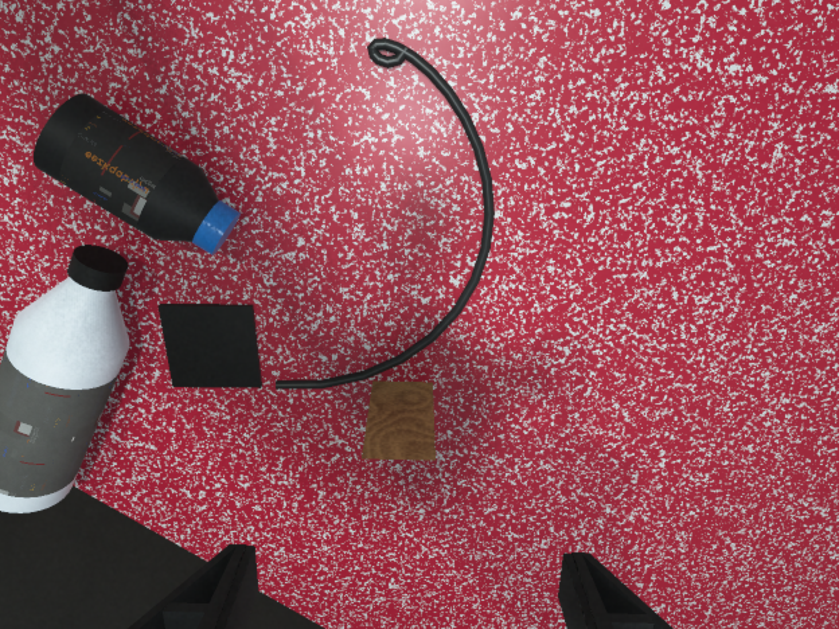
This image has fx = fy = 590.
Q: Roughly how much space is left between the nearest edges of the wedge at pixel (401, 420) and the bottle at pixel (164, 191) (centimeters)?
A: 13.6 centimetres
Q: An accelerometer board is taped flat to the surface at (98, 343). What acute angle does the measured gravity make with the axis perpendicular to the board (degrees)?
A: 57°
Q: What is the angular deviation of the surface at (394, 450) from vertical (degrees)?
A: 0°
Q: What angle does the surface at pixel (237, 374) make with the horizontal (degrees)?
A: 0°
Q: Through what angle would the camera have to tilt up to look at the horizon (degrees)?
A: 66°
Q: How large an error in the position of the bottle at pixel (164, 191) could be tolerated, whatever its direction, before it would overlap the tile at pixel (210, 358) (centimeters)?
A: 4.7 centimetres
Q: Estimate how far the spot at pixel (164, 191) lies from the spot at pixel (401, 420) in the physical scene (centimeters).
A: 19.2 centimetres
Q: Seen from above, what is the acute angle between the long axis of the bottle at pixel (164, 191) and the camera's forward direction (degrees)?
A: 55°
